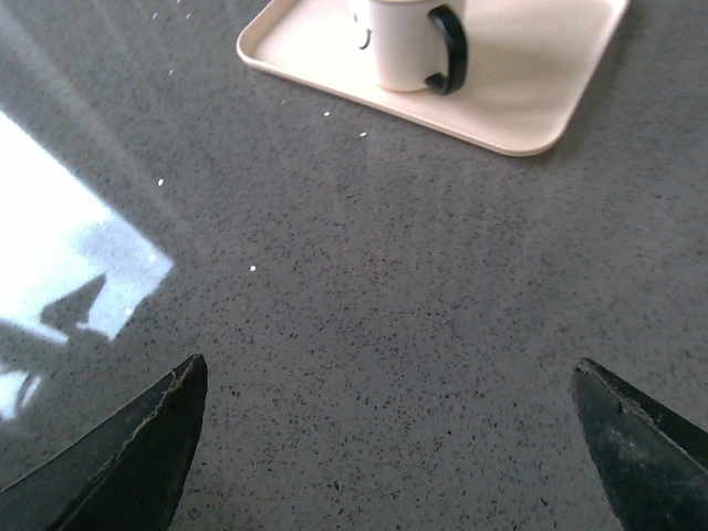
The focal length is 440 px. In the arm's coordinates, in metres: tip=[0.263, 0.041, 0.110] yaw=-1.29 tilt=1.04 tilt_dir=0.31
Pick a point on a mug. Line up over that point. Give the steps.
Mug: pixel (414, 39)
Spot straight below the gripper: (380, 457)
Error right in the image ≈ 0.025 m
Error up in the image ≈ 0.245 m
Image right, in the arm's axes = (cos(yaw), sin(yaw)) = (cos(-1.29), sin(-1.29)) = (0.277, -0.961)
Image up, in the arm's axes = (-sin(yaw), cos(yaw)) = (0.961, 0.277)
Move = error right * image right + error up * image up = 0.025 * (0.277, -0.961) + 0.245 * (0.961, 0.277) = (0.242, 0.044) m
Target = tip + move = (0.263, 0.041) + (0.242, 0.044) = (0.505, 0.085) m
Distance to move = sqrt(0.242^2 + 0.044^2) = 0.246 m
Lined up before the move (within 0.02 m)? 0.246 >= 0.02, so no
